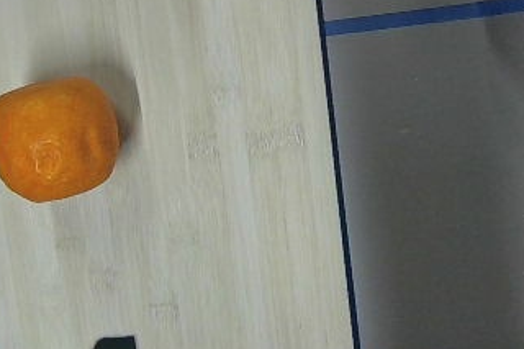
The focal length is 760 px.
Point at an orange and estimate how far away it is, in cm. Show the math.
Position in the image: (54, 138)
Edges: (40, 82), (68, 195)
Size in pixels = sqrt((68 - 40)^2 + (195 - 82)^2) = 116 px
Actual size ≈ 6.8 cm
Distance from the camera = focal length * actual size / size in pixels = 760 * 6.8 / 116 = 44.6 cm
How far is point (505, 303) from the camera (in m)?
0.516
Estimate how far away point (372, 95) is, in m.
0.499
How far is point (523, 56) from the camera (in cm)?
49.7
